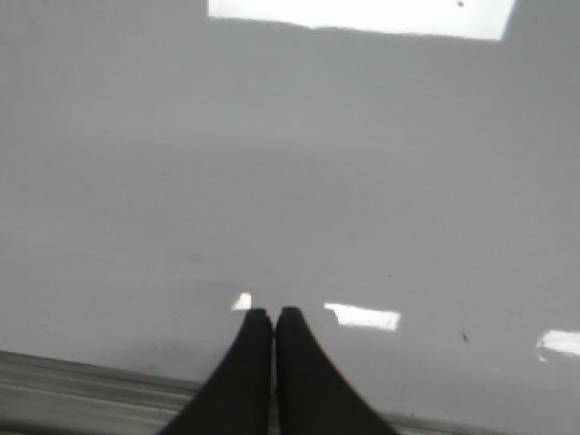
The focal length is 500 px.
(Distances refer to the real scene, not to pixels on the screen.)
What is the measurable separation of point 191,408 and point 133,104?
0.371 ft

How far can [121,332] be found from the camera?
0.157 meters

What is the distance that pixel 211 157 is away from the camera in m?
0.162

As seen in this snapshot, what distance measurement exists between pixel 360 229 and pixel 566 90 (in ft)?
0.256

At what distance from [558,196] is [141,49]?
141mm

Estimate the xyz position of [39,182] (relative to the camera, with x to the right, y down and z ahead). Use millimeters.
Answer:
(-80, -11, 160)

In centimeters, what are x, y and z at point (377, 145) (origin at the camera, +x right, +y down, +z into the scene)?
(2.8, -2.3, 16.3)

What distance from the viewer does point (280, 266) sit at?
16.1 cm

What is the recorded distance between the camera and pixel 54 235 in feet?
0.526

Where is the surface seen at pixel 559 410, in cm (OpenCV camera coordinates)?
(8.0, 5.7, 15.5)

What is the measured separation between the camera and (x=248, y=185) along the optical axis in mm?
162

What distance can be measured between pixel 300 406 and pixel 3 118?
0.448ft

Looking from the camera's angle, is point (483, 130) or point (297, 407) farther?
point (483, 130)

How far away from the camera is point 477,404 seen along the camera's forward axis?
156 millimetres

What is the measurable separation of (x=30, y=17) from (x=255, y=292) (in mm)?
114

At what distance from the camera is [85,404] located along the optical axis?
0.468ft

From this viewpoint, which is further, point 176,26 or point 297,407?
point 176,26

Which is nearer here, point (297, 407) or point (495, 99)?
point (297, 407)

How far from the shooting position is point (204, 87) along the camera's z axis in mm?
162

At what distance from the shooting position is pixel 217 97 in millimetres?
163

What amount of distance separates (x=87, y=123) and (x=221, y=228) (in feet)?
0.179
